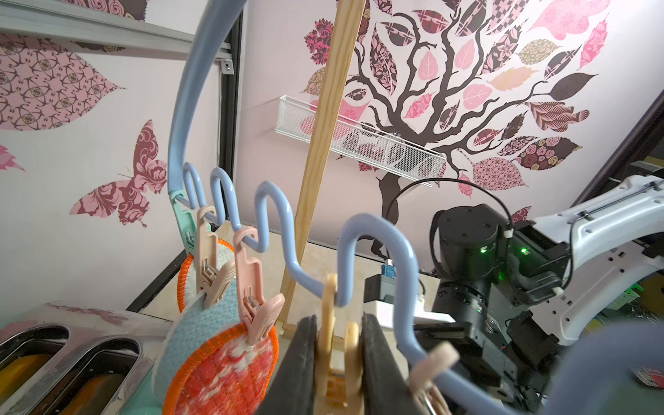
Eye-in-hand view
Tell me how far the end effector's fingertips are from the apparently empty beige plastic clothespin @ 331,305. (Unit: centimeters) 2.2
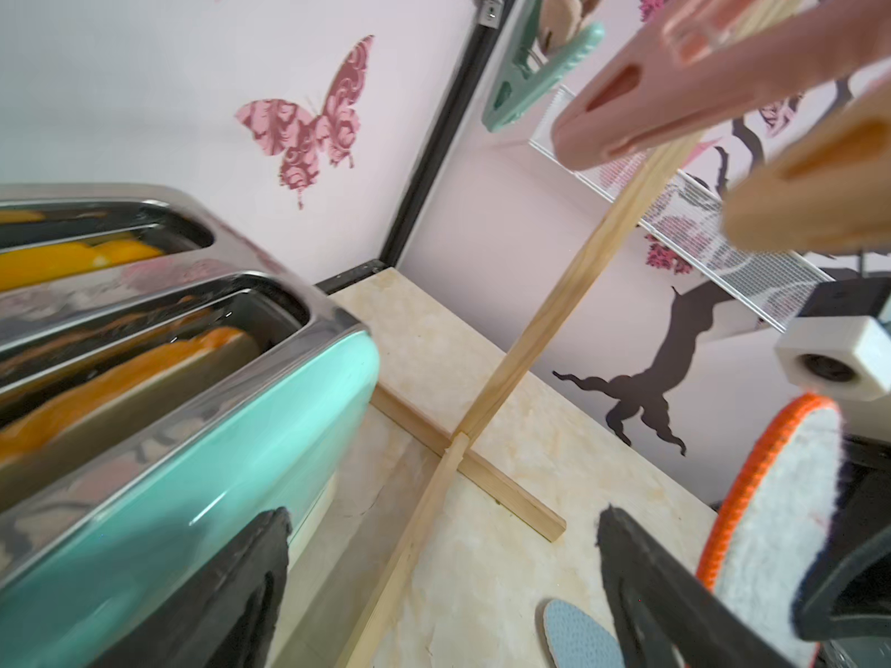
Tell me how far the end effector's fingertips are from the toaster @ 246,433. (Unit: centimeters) 6.7
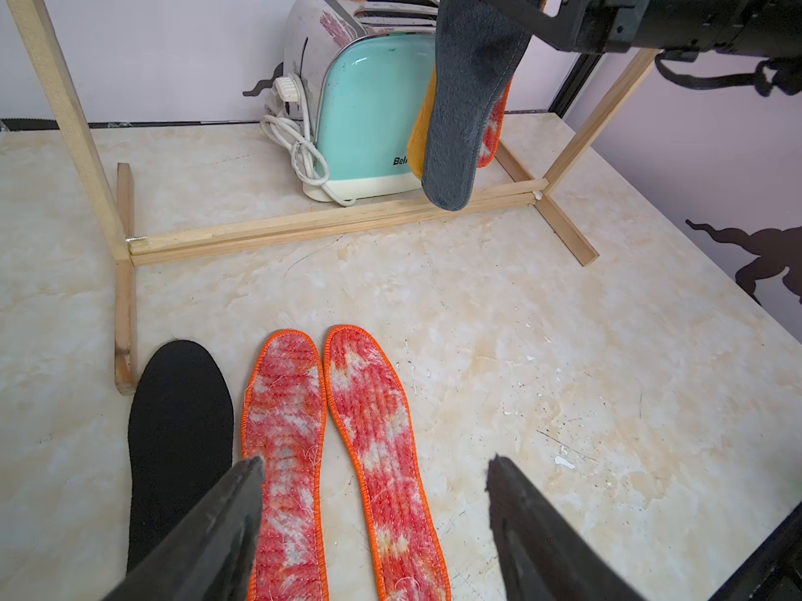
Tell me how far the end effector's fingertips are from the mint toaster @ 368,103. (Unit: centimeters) 37.6
